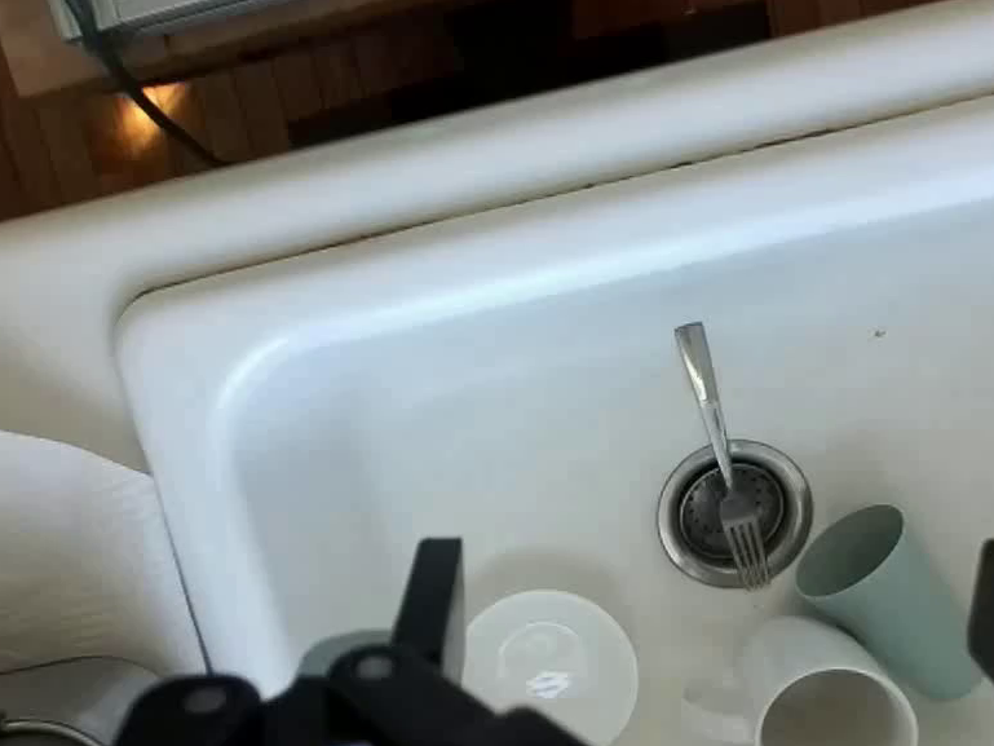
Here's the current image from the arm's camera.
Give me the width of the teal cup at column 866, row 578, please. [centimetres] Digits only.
7.1

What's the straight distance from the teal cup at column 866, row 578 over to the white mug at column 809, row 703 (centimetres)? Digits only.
10.5

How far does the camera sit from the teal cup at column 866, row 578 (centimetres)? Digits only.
63.3

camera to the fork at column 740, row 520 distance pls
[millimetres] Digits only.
705

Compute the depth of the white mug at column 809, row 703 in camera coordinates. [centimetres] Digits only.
67.2

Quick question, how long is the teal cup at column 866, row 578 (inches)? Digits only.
5.8

